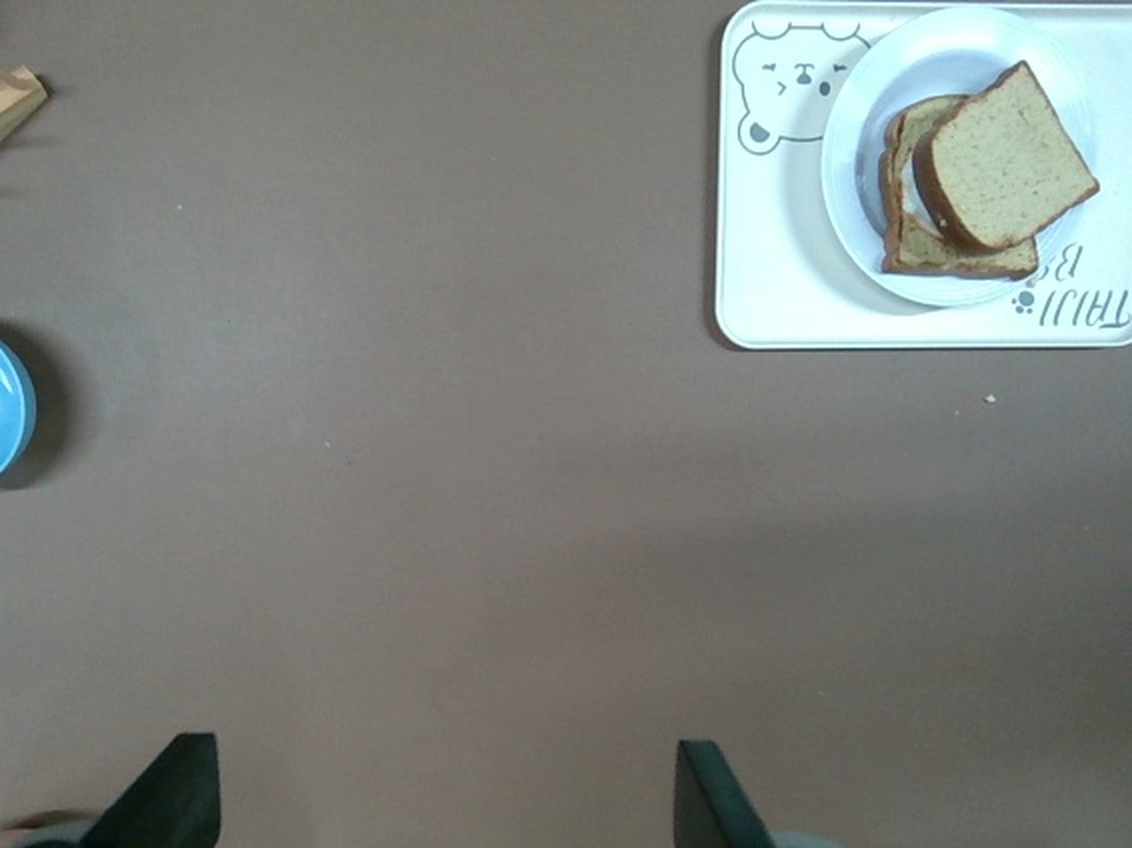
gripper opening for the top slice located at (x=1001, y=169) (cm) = 11.9
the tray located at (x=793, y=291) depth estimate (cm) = 63.4
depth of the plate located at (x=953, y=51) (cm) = 61.5
